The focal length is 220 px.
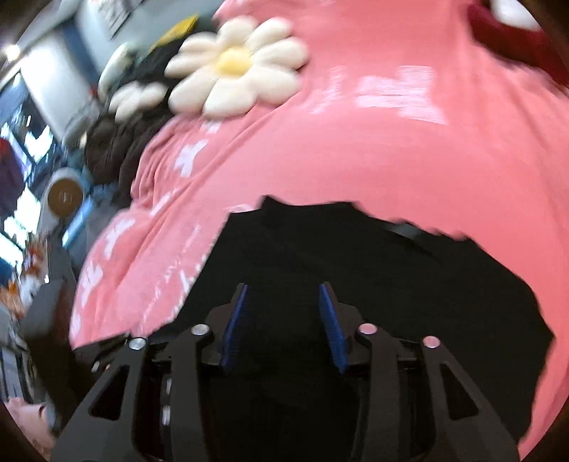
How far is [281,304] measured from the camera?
0.511ft

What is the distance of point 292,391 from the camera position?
0.112m

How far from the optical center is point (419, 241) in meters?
0.169

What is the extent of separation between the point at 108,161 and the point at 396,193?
2.996ft

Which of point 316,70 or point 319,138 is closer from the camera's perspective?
point 319,138

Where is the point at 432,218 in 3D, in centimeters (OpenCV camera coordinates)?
(15.9, -1.4, 19.8)

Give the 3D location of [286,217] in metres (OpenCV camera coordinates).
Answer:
(0.002, -0.015, 0.226)

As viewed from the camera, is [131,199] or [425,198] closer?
[425,198]

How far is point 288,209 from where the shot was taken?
23.2 cm

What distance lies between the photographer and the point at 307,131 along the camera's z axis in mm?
384

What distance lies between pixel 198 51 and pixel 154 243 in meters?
0.731

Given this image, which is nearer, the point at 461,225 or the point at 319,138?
the point at 461,225

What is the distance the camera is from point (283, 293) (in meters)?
0.162

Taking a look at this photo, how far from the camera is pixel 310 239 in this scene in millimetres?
204

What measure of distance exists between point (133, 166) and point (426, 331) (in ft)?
2.578

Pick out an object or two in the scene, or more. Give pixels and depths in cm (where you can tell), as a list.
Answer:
- pink blanket (356,160): 28.8 cm
- red soft toy (516,39)
- black garment (391,284): 15.7 cm
- flower cushion (235,68): 58.1 cm

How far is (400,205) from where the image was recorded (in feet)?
0.714

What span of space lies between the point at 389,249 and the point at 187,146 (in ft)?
1.853
